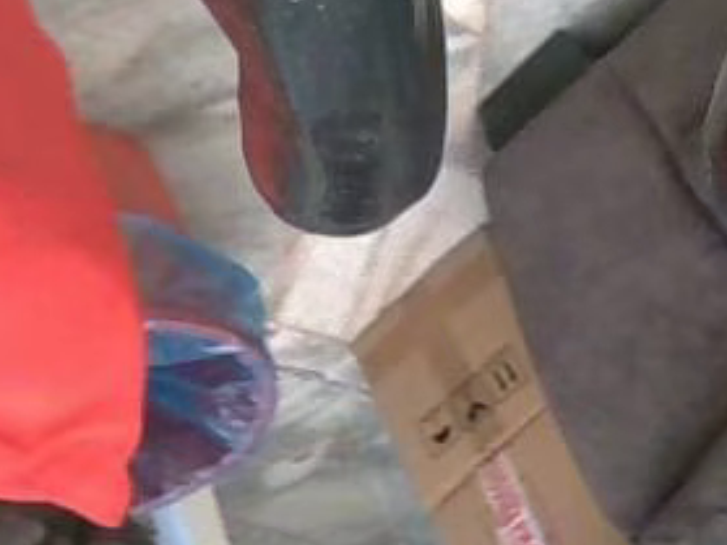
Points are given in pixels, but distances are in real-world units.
1. I want to know how far the point at (298, 37) is from the point at (545, 53). No need to be exact. Spell it out.
Ninety-eight centimetres
2. The point at (298, 37) is how far from the camera? No need to be exact. Spell it out.
Seven centimetres
3. Tell me the distance from the camera to the point at (74, 29). No need to be exact. Spell it out.
Eighty-six centimetres
4. i need the depth for the point at (545, 53)
No need to be exact. Spell it out.
One hundred one centimetres
5. how far away is the point at (259, 113) from the point at (467, 504)
No need to be exact. Spell it out.
One hundred ten centimetres
6. Please give distance of the point at (108, 295) from the point at (579, 241). No need to be exact. Spell it out.
Fifty-seven centimetres
7. Compare the depth of the point at (467, 504) and the point at (108, 295); which is closer to the camera?
The point at (108, 295)
